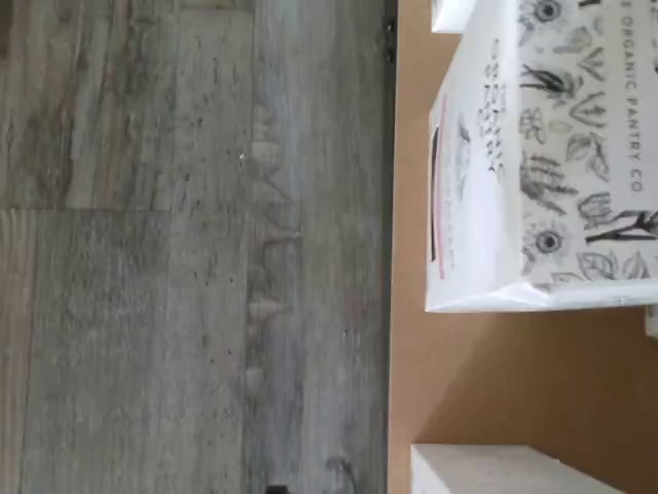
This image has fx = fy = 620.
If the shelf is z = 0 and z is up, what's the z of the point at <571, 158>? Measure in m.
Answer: 0.185 m.
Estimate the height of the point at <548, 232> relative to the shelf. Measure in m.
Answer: 0.184 m.
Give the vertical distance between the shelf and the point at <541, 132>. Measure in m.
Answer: 0.183 m.
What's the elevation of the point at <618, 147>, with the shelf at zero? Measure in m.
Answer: 0.186 m.
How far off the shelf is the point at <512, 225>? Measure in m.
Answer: 0.175 m.
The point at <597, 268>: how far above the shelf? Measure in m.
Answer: 0.187 m.
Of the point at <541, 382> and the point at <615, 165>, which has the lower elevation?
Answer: The point at <541, 382>.
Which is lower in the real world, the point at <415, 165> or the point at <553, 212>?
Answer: The point at <415, 165>.
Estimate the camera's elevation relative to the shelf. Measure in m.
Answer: 0.361 m.
